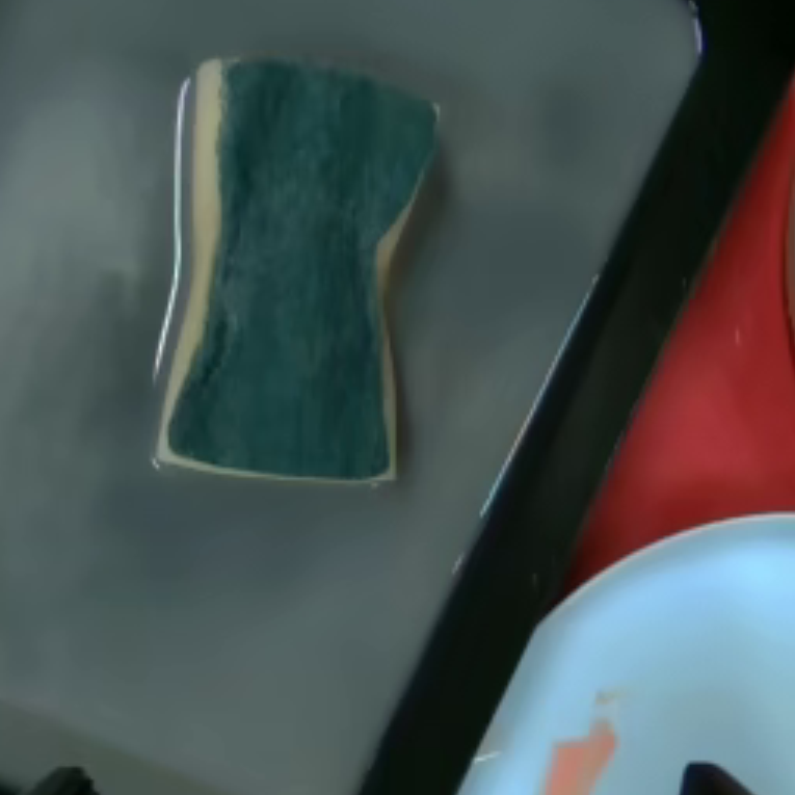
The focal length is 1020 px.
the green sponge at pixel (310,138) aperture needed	1.7 inches
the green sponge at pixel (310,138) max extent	3.4 inches
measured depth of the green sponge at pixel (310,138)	8.5 inches
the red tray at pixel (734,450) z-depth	10.6 inches
